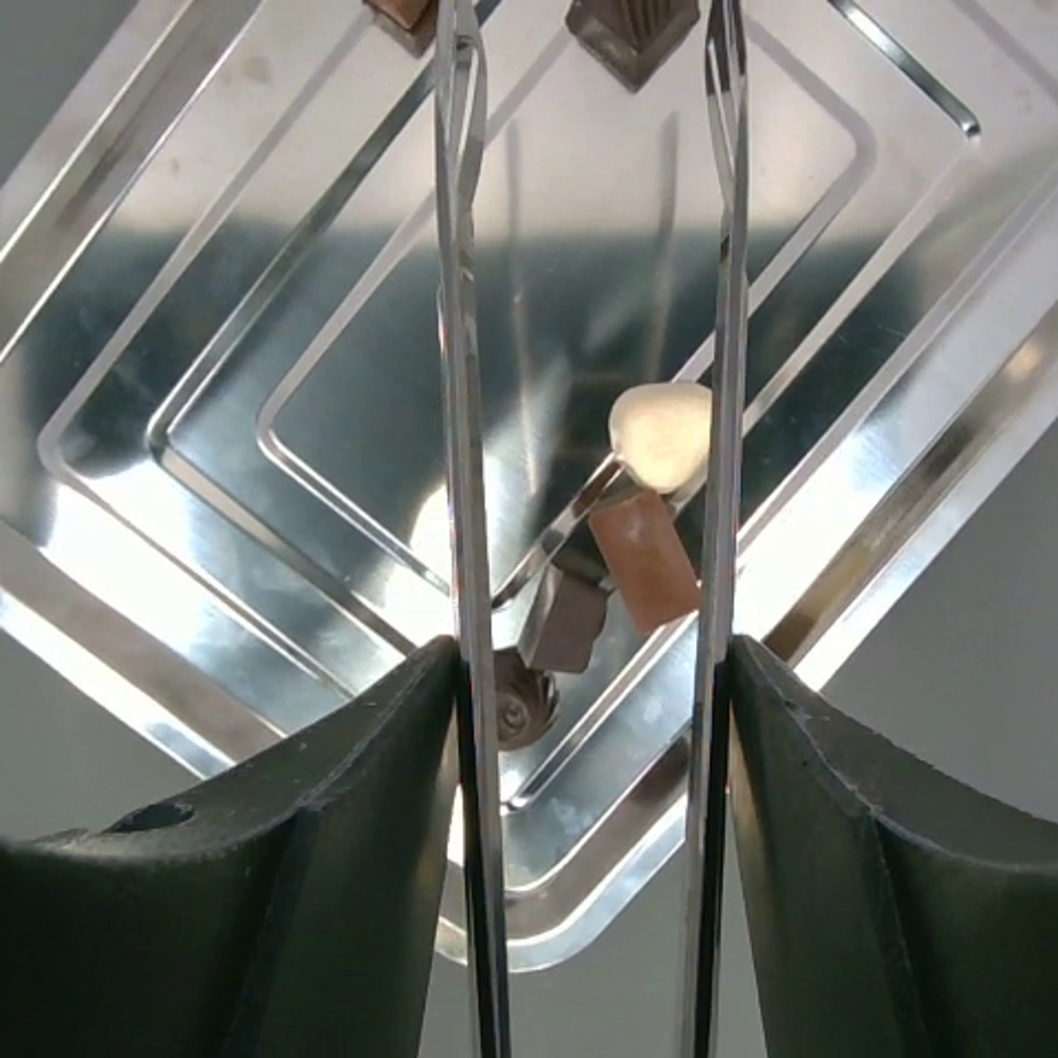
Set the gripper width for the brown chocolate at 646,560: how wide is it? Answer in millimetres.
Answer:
Roughly 21 mm
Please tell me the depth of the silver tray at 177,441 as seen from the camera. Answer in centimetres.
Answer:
Roughly 24.5 cm
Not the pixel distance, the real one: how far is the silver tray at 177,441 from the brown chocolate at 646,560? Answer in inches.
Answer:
Roughly 5.4 in
